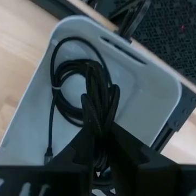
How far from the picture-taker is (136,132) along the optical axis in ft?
0.672

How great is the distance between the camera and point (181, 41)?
0.552 meters

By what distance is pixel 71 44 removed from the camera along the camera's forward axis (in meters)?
0.209

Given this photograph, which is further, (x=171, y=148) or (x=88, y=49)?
(x=171, y=148)

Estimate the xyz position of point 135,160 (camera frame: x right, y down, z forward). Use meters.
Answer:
(0.013, 0.022, 0.063)

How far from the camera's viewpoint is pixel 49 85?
22.0 cm

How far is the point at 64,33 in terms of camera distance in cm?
18.8

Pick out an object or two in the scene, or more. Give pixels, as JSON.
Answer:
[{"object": "bundled black cable", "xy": [97, 111]}]

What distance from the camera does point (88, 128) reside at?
93mm

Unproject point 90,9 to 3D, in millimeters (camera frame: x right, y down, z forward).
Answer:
(-9, -101, 201)

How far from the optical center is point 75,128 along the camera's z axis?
244mm

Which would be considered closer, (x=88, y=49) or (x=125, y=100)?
(x=88, y=49)

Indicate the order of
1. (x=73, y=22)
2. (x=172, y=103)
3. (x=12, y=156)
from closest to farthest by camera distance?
(x=73, y=22) < (x=172, y=103) < (x=12, y=156)

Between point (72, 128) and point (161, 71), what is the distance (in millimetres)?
138

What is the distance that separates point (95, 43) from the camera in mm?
196

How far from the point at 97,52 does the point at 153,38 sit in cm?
37.1

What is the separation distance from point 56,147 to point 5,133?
2.82 inches

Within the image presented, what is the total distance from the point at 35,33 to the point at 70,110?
0.342 feet
